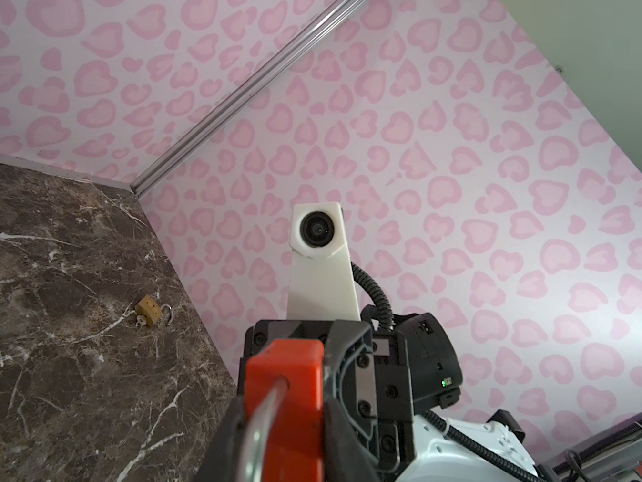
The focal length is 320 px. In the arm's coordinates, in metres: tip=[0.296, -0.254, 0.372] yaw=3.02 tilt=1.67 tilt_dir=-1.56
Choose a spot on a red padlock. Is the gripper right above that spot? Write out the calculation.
Red padlock: pixel (285, 407)
Spot straight below the gripper: below the picture
Gap right in the picture ≈ -0.007 m
Gap up in the picture ≈ -0.007 m (measured in the arm's xy plane; from this camera angle, the point appears above the landing spot)
Picture right, in the arm's axes = (cos(yaw), sin(yaw)) = (cos(3.02), sin(3.02)) = (-0.993, 0.121)
Picture up, in the arm's axes = (-sin(yaw), cos(yaw)) = (-0.121, -0.993)
Move = gap right × picture right + gap up × picture up = -0.007 × (-0.993, 0.121) + (-0.007) × (-0.121, -0.993) = (0.008, 0.006) m
Goal = tip + move = (0.296, -0.254) + (0.008, 0.006) = (0.304, -0.248) m
Length of the move = √(0.008² + 0.006²) = 0.010 m
Lined up (within 0.02 m)? 0.010 < 0.02, so yes
